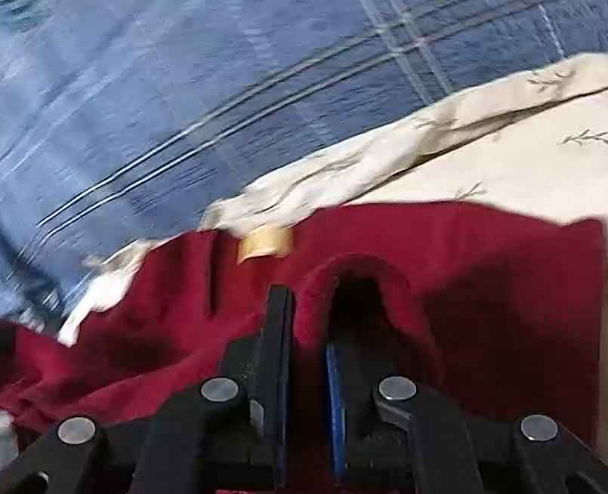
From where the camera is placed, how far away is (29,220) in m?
0.490

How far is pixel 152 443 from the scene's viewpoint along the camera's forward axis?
6.9cm

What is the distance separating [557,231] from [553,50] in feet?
0.349

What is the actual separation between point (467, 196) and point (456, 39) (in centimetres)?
8.6

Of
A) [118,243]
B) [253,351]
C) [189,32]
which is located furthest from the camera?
[118,243]

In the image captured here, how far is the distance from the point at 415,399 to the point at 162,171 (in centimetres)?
32.5

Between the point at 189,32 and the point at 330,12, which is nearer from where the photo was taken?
the point at 330,12

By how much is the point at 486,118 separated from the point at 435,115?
0.098ft

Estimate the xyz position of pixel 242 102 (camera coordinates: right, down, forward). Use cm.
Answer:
(-4.1, -9.6, 29.7)

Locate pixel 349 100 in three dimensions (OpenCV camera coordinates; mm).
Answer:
(28, -88, 273)

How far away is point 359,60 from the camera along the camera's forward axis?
0.252 m

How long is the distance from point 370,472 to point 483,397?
9.8 centimetres

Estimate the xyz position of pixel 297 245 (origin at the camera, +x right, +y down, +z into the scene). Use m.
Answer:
(-0.004, -0.001, 0.303)

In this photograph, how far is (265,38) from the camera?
263 mm

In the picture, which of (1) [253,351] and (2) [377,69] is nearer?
(1) [253,351]

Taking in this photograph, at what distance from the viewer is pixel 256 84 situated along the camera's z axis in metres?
0.286

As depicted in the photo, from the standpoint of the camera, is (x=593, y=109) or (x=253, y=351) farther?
(x=593, y=109)

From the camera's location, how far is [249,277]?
1.052ft

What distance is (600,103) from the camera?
0.197 meters

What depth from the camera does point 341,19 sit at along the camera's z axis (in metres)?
0.240

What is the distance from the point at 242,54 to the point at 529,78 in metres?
0.175

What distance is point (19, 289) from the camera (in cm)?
54.9

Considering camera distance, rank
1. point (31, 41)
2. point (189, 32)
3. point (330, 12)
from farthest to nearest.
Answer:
1. point (31, 41)
2. point (189, 32)
3. point (330, 12)
